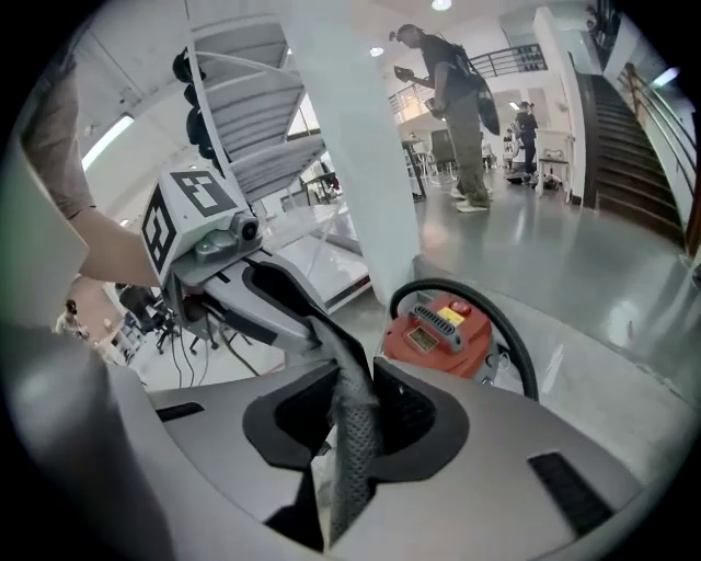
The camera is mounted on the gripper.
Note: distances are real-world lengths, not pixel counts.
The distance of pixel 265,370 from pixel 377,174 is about 49.8 inches.
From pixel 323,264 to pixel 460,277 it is 43.4 inches.
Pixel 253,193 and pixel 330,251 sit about 42.2 inches from each other.
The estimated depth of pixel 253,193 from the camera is 58.8 inches.
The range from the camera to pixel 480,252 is 29.6 inches.
